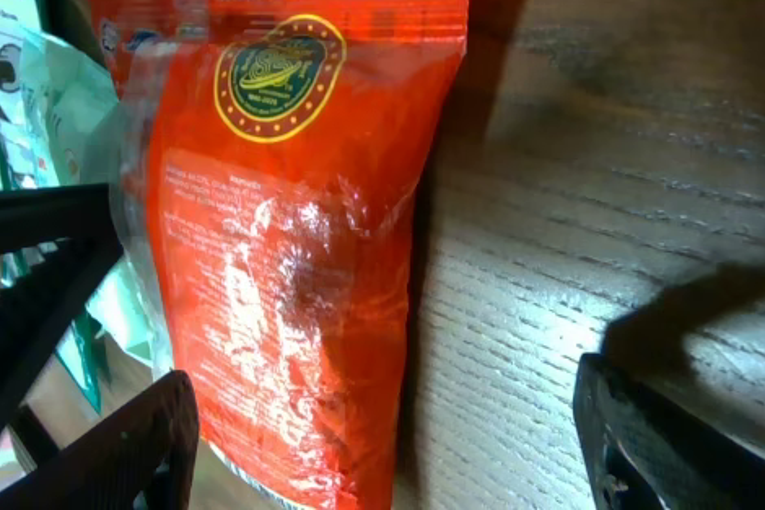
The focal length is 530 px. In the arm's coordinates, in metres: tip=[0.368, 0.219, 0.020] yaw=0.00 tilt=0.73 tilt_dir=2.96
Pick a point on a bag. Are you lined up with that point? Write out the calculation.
Bag: pixel (303, 95)
Spot straight below the gripper: (465, 339)
Gap right in the picture ≈ -0.024 m
Gap up in the picture ≈ 0.053 m
Picture right, in the arm's axes = (cos(yaw), sin(yaw)) = (cos(0.00), sin(0.00)) = (1.000, 0.000)
Picture up, in the arm's axes = (-sin(yaw), cos(yaw)) = (0.000, 1.000)
Move = gap right × picture right + gap up × picture up = -0.024 × (1.000, 0.000) + 0.053 × (0.000, 1.000) = (-0.024, 0.053) m
New position = tip + move = (0.368, 0.219) + (-0.024, 0.053) = (0.344, 0.272) m
Distance to move = √((-0.024)² + 0.053²) = 0.058 m
Lined up (within 0.02 m)? 0.058 ≥ 0.02, so no
